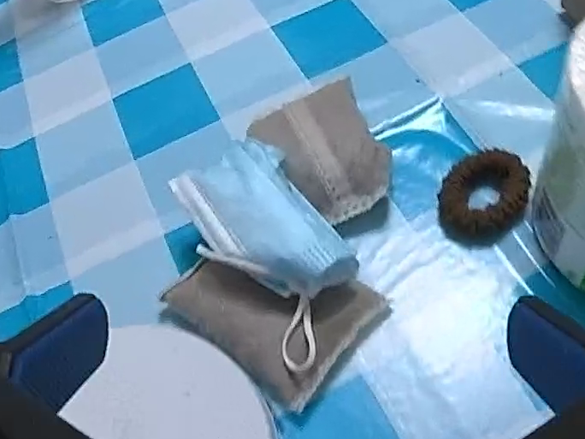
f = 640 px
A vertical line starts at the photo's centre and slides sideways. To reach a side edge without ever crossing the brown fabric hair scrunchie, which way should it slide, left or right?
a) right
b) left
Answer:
b) left
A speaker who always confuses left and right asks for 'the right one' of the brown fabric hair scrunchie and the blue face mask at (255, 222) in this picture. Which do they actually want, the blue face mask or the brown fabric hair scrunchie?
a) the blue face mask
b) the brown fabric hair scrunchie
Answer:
a) the blue face mask
